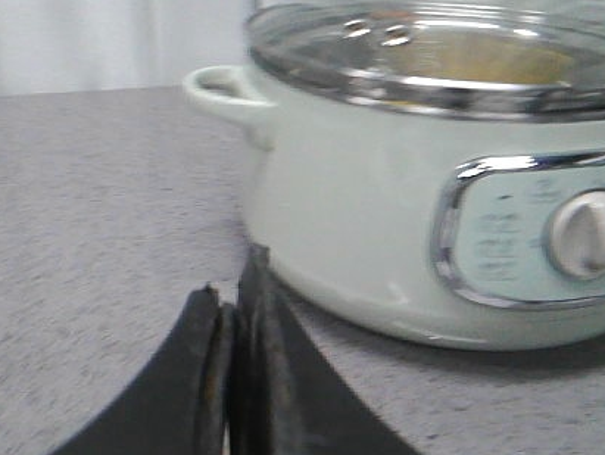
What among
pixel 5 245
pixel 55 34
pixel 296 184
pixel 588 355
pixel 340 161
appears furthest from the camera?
pixel 55 34

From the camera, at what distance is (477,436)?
327 millimetres

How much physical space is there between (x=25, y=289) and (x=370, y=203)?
21.5 centimetres

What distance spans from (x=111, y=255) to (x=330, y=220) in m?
0.172

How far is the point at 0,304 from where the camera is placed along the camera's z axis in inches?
15.81

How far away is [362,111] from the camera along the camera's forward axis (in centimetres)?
31.7

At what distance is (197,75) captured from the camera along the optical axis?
38.9 centimetres

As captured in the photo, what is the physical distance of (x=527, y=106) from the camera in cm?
29.7

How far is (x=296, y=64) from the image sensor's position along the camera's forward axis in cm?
33.1

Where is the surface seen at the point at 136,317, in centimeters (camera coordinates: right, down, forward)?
(-9.1, 4.9, 39.5)

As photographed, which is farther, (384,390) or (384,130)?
(384,390)

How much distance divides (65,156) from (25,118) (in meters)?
0.115

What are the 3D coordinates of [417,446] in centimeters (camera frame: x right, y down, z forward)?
(4.8, 9.2, 32.0)

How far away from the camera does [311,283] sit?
37.2 centimetres

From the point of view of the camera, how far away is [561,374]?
367mm

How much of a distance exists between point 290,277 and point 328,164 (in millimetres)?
76

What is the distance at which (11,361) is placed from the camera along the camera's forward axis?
358 mm

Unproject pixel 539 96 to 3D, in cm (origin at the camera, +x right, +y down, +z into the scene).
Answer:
(9.4, -5.3, 29.6)

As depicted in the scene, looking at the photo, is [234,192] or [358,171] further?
[234,192]

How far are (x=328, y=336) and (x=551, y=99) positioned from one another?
6.45 inches

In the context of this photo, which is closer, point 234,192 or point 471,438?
point 471,438

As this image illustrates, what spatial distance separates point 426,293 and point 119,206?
0.852 ft

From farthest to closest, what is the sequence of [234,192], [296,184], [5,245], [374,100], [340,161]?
[234,192], [5,245], [296,184], [340,161], [374,100]
